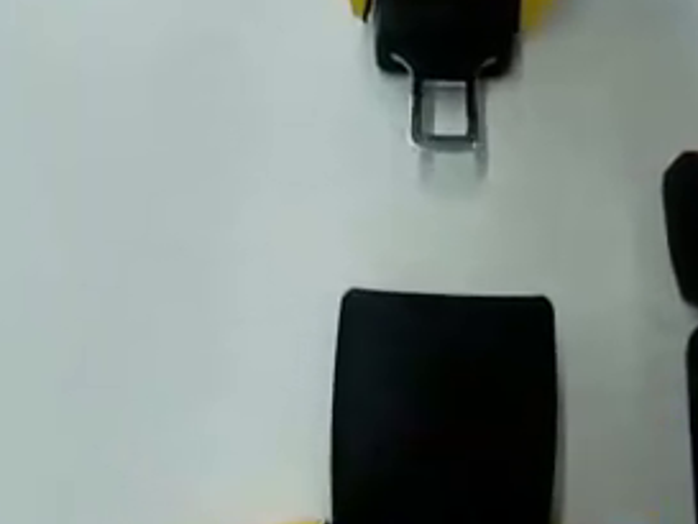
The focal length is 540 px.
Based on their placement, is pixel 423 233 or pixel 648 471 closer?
pixel 648 471

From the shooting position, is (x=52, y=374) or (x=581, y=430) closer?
(x=581, y=430)

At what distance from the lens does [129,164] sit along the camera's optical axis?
0.624ft

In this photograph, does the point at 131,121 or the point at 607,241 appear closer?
the point at 607,241

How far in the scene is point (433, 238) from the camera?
0.162 meters

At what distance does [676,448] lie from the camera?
125mm

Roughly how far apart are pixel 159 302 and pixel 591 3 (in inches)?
8.23

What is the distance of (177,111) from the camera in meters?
0.198

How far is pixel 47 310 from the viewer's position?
170 millimetres

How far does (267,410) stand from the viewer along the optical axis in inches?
5.77

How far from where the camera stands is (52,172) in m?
0.196

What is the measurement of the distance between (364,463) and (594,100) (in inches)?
5.94

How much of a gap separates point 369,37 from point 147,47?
10.1 cm

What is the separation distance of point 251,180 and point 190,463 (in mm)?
92

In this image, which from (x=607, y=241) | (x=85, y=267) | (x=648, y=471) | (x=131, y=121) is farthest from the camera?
(x=131, y=121)

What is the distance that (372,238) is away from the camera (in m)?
0.164

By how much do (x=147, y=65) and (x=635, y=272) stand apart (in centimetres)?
20.7

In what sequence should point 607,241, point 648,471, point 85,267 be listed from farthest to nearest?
point 85,267
point 607,241
point 648,471

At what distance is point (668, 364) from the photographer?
0.135m

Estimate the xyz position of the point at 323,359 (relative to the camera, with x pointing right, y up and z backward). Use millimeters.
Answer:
(-7, -27, -151)

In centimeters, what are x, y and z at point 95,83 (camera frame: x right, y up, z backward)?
(-11.5, 7.8, -21.4)

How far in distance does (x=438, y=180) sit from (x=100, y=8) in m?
0.204

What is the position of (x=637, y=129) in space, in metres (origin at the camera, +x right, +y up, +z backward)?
(0.102, 0.049, -0.170)
